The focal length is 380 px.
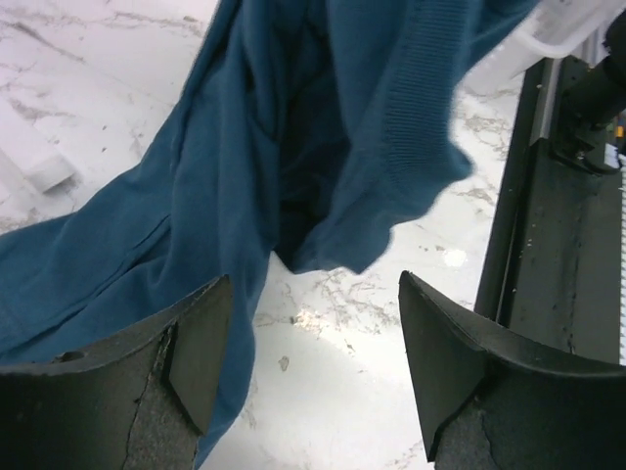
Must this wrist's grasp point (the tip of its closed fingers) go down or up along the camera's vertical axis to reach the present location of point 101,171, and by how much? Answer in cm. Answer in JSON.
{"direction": "up", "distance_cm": 7.3}

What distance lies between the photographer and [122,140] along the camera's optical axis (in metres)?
0.337

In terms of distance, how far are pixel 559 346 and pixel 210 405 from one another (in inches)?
13.64

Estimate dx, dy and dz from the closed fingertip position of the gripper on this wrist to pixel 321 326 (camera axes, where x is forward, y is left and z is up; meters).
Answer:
(0.161, -0.004, -0.054)

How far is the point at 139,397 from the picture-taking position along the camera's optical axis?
0.074 metres

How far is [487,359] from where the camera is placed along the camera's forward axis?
0.235 ft

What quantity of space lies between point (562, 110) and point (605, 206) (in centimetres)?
13.3

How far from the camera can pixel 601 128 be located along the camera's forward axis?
477 mm

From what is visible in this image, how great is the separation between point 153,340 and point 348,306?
0.814 ft

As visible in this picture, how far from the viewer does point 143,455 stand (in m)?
0.077

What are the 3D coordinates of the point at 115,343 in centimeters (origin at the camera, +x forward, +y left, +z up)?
(8.4, 4.5, -2.4)

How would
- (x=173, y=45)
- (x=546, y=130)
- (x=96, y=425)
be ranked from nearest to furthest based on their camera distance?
(x=96, y=425)
(x=173, y=45)
(x=546, y=130)

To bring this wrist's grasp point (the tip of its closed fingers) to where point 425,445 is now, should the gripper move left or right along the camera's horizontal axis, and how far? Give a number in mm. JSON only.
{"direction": "right", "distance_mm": 34}

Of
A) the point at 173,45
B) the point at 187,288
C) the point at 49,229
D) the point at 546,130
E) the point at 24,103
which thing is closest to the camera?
the point at 187,288

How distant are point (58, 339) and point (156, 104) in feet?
0.732

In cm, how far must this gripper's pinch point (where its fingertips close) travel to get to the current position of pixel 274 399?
16.9

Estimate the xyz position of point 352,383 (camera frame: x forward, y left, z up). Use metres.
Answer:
(0.298, -0.026, -0.114)

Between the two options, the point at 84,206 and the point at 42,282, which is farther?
the point at 84,206

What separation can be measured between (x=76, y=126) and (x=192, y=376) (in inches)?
12.55

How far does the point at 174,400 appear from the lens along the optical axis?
0.298 feet

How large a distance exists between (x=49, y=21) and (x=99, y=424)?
0.453 meters

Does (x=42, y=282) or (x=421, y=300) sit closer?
(x=421, y=300)

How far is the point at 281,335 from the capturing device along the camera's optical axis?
0.301 m

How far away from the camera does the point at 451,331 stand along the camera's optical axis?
0.298 feet

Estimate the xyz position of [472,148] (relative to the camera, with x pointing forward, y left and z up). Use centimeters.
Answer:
(43.0, -17.4, 9.9)

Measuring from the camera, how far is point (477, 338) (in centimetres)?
8.5

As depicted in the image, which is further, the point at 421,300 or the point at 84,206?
the point at 84,206
